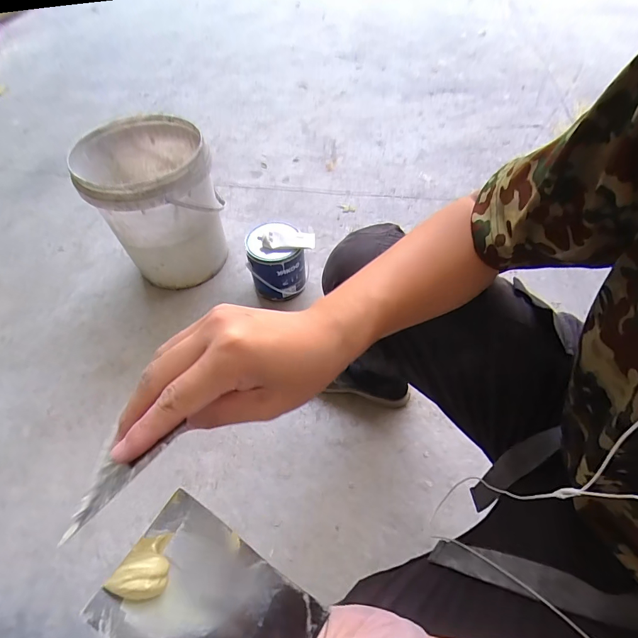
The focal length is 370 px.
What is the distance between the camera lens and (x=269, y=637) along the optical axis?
0.704ft

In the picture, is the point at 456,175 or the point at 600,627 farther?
the point at 456,175

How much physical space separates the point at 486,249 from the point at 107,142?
3.302 ft

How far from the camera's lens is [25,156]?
4.694 ft

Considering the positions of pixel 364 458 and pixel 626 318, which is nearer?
pixel 626 318

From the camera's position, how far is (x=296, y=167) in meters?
1.48

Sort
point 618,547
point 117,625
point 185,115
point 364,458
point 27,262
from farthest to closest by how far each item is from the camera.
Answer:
point 185,115 > point 27,262 > point 364,458 > point 618,547 > point 117,625

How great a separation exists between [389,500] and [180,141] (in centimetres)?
98.8

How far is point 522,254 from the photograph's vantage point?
1.097ft

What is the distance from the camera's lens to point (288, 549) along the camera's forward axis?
0.69 metres

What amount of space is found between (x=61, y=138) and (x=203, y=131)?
581 mm

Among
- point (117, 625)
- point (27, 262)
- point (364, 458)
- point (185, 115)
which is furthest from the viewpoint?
point (185, 115)

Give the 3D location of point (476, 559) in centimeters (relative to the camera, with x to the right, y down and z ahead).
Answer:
(17.6, 26.8, 41.1)

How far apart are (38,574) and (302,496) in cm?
48.1

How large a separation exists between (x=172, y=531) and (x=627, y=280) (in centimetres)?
35.1

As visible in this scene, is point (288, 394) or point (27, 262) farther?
point (27, 262)

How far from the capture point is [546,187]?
10.62 inches

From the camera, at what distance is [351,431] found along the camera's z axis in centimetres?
77.4

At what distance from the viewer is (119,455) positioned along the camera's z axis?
0.20 metres

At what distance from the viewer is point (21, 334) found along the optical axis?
3.177 ft

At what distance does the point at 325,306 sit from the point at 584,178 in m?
0.21

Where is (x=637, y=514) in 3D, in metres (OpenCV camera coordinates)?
(0.270, 0.166, 0.311)

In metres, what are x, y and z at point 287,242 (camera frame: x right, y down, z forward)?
(-0.079, -0.191, 0.915)
